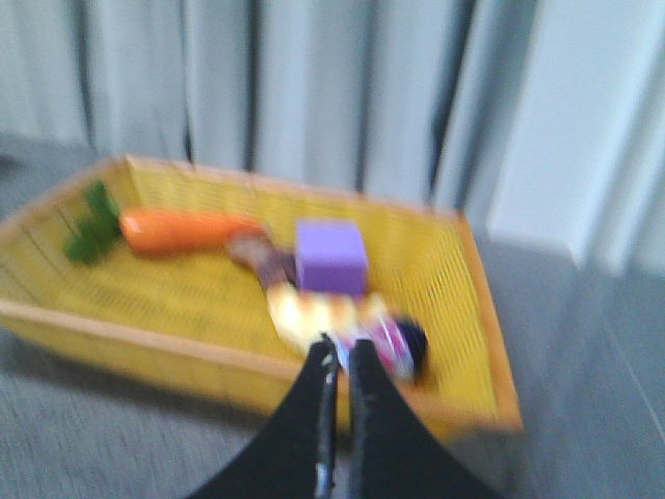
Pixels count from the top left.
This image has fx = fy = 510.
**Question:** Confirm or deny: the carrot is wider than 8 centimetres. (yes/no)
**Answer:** no

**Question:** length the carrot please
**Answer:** 13.7 centimetres

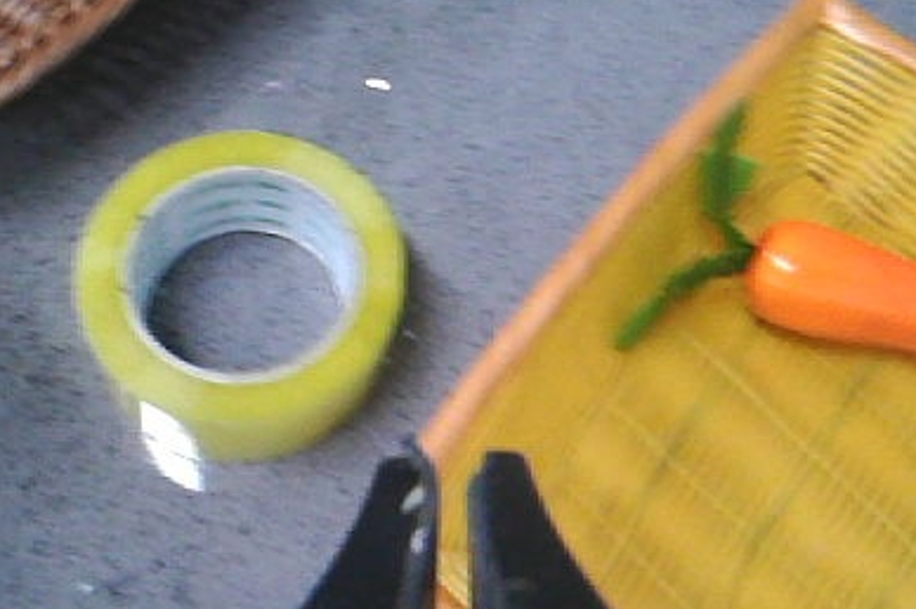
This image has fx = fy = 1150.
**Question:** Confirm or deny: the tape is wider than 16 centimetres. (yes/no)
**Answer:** no

